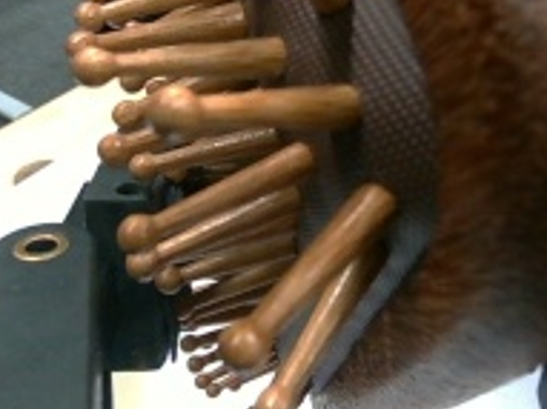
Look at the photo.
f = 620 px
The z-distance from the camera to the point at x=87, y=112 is 0.613 m.
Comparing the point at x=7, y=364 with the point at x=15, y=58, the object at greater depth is the point at x=15, y=58.
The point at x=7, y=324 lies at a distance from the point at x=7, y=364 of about 0.006 m.
